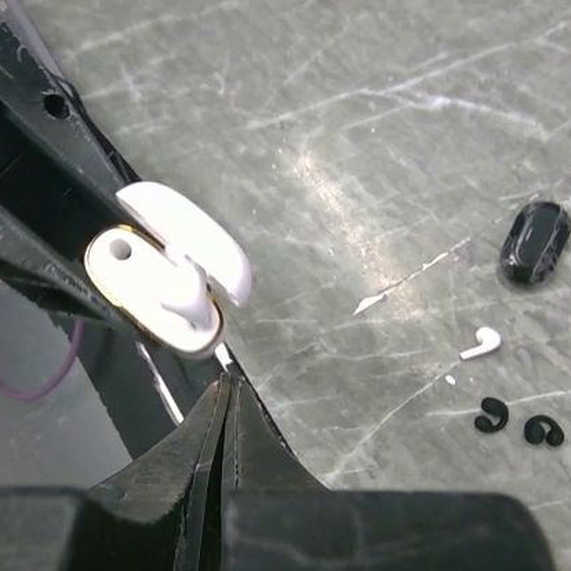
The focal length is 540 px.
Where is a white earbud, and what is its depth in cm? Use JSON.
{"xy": [488, 338], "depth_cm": 41.0}
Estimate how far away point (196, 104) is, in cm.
50.8
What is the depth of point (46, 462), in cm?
47.3
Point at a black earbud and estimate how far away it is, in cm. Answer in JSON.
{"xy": [534, 431], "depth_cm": 39.0}
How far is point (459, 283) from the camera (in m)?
0.429
